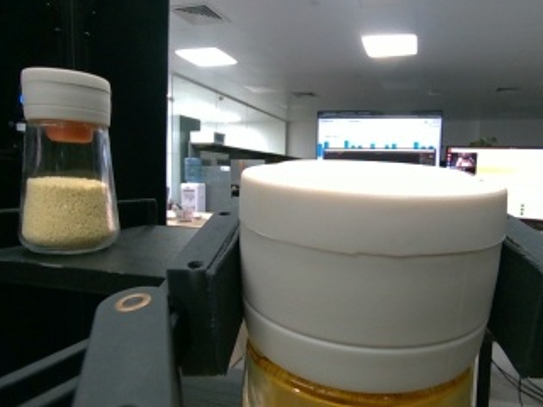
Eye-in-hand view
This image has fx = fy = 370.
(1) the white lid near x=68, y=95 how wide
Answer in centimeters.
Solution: About 3.2 cm, judging by the image.
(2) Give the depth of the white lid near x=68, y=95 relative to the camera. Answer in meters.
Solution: Roughly 0.242 m from the viewpoint.
